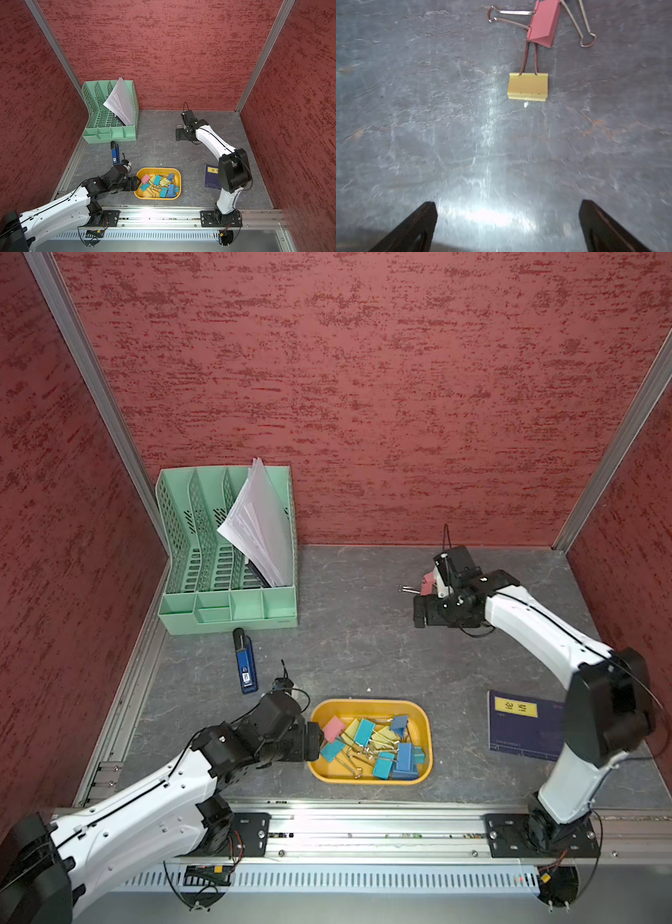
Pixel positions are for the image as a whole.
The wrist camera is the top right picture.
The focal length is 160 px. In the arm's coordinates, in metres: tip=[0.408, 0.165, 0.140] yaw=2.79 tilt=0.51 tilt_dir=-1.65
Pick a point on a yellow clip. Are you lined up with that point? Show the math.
Yellow clip: at (528, 85)
Spot straight below the gripper: (519, 163)
Error right in the picture ≈ 0.010 m
Error up in the picture ≈ 0.096 m
Picture right, in the arm's axes = (cos(yaw), sin(yaw)) = (cos(2.79), sin(2.79)) = (-0.939, 0.344)
Picture up, in the arm's axes = (-sin(yaw), cos(yaw)) = (-0.344, -0.939)
Move = error right · picture right + error up · picture up = 0.010 · (-0.939, 0.344) + 0.096 · (-0.344, -0.939) = (-0.042, -0.087) m
Goal = tip + move = (0.408, 0.165) + (-0.042, -0.087) = (0.366, 0.078) m
Length of the move = √((-0.042)² + (-0.087)²) = 0.097 m
Lined up (within 0.02 m)? 0.097 ≥ 0.02, so no
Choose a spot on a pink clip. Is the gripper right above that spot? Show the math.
Pink clip: at (545, 22)
Spot straight below the gripper: (519, 163)
Error right in the picture ≈ 0.031 m
Error up in the picture ≈ 0.171 m
Picture right, in the arm's axes = (cos(yaw), sin(yaw)) = (cos(2.79), sin(2.79)) = (-0.939, 0.344)
Picture up, in the arm's axes = (-sin(yaw), cos(yaw)) = (-0.344, -0.939)
Move = error right · picture right + error up · picture up = 0.031 · (-0.939, 0.344) + 0.171 · (-0.344, -0.939) = (-0.088, -0.150) m
Goal = tip + move = (0.408, 0.165) + (-0.088, -0.150) = (0.320, 0.015) m
Length of the move = √((-0.088)² + (-0.150)²) = 0.174 m
Lined up (within 0.02 m)? 0.174 ≥ 0.02, so no
